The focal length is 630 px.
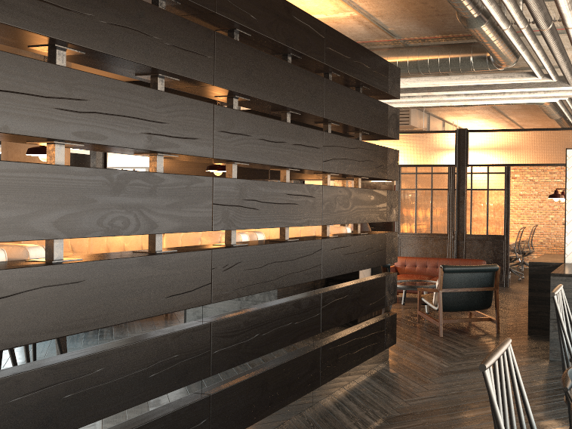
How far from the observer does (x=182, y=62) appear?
334 cm

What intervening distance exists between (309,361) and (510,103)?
4.67 m

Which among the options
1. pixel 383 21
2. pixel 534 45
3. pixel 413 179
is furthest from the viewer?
pixel 413 179

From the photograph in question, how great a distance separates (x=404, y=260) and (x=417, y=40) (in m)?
4.57

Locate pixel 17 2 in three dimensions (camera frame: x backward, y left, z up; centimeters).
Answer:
(-261, 93, 77)

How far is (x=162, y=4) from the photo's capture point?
11.2ft

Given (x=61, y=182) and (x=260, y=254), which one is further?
(x=260, y=254)

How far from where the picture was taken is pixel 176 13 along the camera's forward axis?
363cm

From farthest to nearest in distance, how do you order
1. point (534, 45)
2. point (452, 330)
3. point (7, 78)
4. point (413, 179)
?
point (413, 179) > point (452, 330) > point (534, 45) > point (7, 78)

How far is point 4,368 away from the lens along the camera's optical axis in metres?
2.66

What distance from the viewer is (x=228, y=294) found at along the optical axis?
12.1ft

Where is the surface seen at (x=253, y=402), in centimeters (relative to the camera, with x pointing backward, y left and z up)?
(-391, 17, -111)

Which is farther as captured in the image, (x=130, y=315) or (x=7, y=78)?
(x=130, y=315)

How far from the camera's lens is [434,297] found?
707 cm

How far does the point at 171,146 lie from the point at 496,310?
189 inches

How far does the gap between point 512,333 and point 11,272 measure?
18.2ft

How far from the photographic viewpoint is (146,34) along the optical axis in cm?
314

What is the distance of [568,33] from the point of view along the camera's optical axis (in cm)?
417

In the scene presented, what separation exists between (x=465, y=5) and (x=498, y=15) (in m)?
0.23

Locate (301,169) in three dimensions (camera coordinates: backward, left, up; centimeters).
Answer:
(-440, -11, 31)

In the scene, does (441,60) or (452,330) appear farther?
(452,330)

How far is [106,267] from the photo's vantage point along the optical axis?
2.97m

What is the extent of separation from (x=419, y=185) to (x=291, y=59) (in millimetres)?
7527
